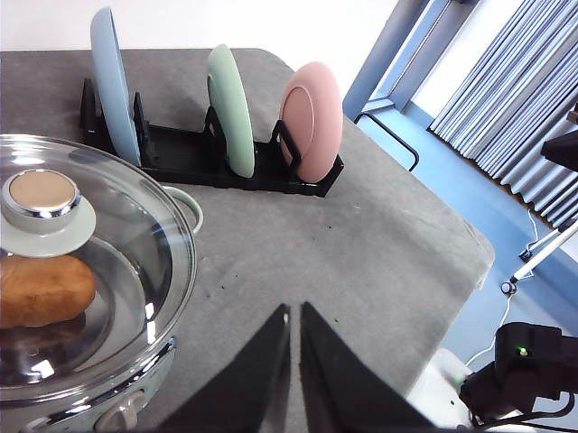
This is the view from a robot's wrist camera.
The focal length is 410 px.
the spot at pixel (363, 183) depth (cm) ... 87.8
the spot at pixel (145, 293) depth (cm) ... 42.9
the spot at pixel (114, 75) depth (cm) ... 47.3
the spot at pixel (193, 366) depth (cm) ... 44.4
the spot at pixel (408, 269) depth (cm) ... 73.3
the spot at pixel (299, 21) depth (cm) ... 121.1
